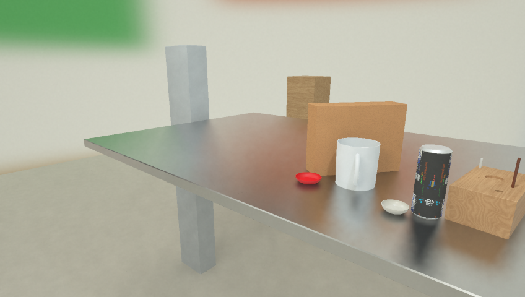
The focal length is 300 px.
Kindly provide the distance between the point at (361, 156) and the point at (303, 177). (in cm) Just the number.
16
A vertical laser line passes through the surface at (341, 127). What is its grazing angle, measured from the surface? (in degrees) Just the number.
0
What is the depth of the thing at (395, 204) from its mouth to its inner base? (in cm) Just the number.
1
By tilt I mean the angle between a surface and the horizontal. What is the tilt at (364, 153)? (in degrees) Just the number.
89
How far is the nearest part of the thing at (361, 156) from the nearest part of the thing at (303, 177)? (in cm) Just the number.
3
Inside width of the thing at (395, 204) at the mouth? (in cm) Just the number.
5
